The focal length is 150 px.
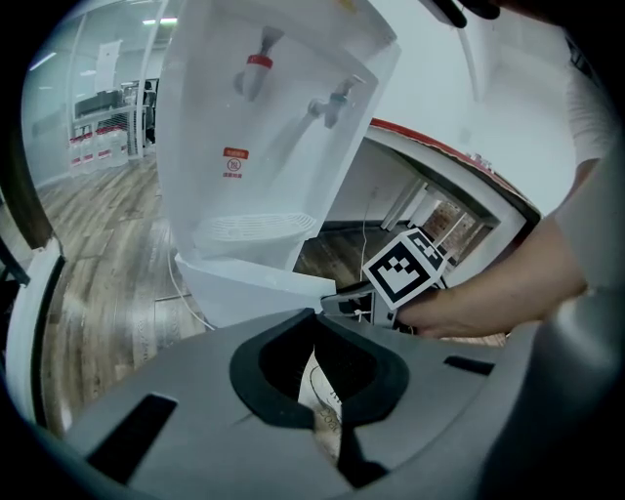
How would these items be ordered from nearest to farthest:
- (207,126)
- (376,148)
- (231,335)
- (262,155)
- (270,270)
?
(231,335) < (207,126) < (262,155) < (270,270) < (376,148)

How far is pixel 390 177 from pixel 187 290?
148.8 centimetres

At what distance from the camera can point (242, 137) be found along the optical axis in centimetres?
15.7

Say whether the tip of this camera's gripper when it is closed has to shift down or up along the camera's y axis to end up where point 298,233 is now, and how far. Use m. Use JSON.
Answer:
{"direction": "up", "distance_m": 0.081}

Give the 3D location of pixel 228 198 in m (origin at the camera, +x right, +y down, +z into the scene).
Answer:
(-0.136, -0.078, 0.208)

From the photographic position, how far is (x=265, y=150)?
0.188 metres

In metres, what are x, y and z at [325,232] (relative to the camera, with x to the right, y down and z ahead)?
(0.089, -0.121, 1.151)

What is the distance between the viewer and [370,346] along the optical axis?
6.6 cm

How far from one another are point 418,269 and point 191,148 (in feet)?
0.977

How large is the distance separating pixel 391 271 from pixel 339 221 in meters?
1.040

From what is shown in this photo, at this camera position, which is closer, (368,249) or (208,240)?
(208,240)

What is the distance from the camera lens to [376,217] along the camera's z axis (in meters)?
1.457

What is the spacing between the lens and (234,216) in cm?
23.4

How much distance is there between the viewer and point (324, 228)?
1.122 m

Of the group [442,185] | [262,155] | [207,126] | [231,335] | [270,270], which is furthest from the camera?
[442,185]

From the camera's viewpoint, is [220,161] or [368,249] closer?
[220,161]

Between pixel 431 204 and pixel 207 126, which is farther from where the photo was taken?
pixel 431 204

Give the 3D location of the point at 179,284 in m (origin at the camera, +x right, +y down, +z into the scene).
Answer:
(-0.573, 0.155, 0.490)

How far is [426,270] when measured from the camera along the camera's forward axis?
134mm

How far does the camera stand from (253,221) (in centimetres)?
24.7

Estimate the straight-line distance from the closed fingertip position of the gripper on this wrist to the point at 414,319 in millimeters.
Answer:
131

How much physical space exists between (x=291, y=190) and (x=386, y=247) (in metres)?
0.196

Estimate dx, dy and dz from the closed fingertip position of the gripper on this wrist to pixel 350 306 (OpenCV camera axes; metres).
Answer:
(0.048, 0.038, 0.111)

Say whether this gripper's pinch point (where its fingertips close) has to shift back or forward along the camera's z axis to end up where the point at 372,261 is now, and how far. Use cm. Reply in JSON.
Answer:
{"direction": "forward", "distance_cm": 6.4}

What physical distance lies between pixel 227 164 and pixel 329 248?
898 millimetres

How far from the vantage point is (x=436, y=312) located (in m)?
0.141

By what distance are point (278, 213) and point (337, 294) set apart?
190 millimetres
